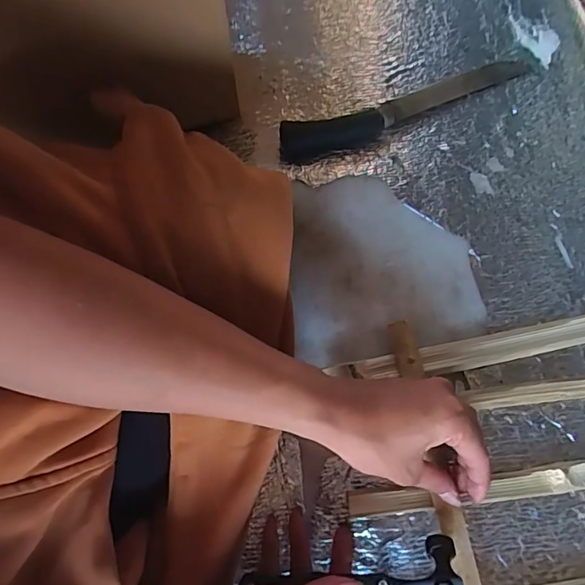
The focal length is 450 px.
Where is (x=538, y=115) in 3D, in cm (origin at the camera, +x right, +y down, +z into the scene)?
(26.4, -18.9, 48.7)

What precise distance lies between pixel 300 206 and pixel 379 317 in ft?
0.424

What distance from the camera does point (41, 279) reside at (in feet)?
0.741

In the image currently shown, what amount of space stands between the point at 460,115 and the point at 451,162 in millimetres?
64

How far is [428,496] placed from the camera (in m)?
0.362

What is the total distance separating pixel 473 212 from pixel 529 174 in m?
0.081

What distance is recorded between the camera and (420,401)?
1.030 ft

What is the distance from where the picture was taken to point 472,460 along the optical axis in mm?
315

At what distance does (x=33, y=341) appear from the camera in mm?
229

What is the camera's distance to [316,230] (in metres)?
0.425

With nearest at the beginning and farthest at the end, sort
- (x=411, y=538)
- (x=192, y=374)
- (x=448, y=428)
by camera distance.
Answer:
(x=192, y=374) → (x=448, y=428) → (x=411, y=538)

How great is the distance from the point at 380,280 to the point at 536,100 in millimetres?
285

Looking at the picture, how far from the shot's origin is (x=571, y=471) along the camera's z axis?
367 millimetres

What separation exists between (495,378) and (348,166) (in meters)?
0.241

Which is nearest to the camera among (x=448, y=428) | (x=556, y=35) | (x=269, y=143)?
(x=448, y=428)

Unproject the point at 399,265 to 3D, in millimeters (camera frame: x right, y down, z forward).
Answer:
(98, -24, 416)

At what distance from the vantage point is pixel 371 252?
0.419m

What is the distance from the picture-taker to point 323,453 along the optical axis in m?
0.391

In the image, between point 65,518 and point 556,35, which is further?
point 556,35

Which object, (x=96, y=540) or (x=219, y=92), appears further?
(x=219, y=92)

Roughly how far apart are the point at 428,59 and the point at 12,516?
0.558 metres

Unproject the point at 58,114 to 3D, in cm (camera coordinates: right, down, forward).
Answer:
(-19.9, -15.2, 38.7)
